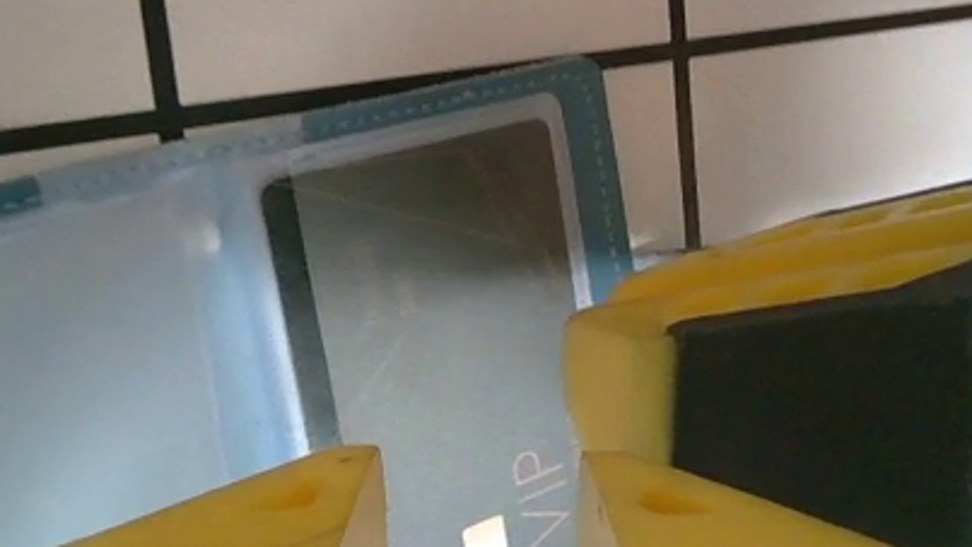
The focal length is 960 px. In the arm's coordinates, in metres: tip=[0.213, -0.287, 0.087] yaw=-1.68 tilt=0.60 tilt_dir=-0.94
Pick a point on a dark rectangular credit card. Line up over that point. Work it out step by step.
Dark rectangular credit card: pixel (428, 336)
Going straight down, the gripper lands at: (283, 326)
Error right in the picture ≈ 0.026 m
Error up in the picture ≈ -0.004 m
Picture right, in the arm's axes = (cos(yaw), sin(yaw)) = (cos(-1.68), sin(-1.68)) = (-0.109, -0.994)
Picture up, in the arm's axes = (-sin(yaw), cos(yaw)) = (0.994, -0.109)
Move = error right * picture right + error up * picture up = 0.026 * (-0.109, -0.994) + (-0.004) * (0.994, -0.109) = (-0.007, -0.025) m
Goal = tip + move = (0.213, -0.287) + (-0.007, -0.025) = (0.206, -0.312) m
Length of the move = sqrt((-0.007)^2 + (-0.025)^2) = 0.026 m
Lined up to begin with (within 0.02 m)? 0.026 >= 0.02, so no
